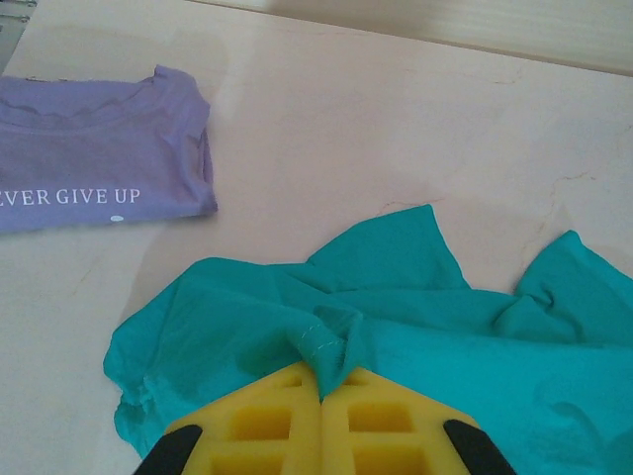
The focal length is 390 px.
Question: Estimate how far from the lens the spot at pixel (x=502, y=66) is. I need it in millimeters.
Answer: 574 millimeters from the camera.

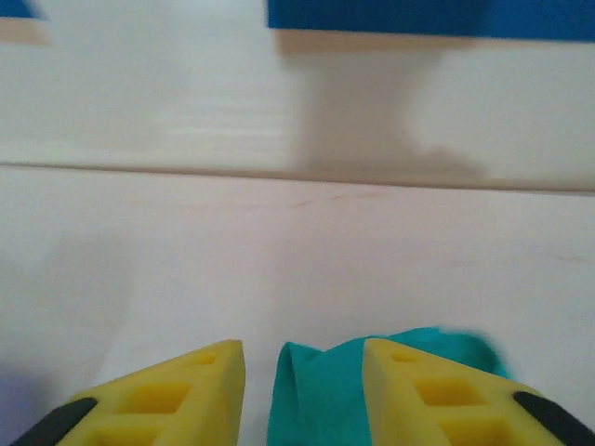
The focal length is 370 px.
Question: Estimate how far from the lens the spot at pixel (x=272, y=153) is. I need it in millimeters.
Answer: 291 millimeters from the camera.

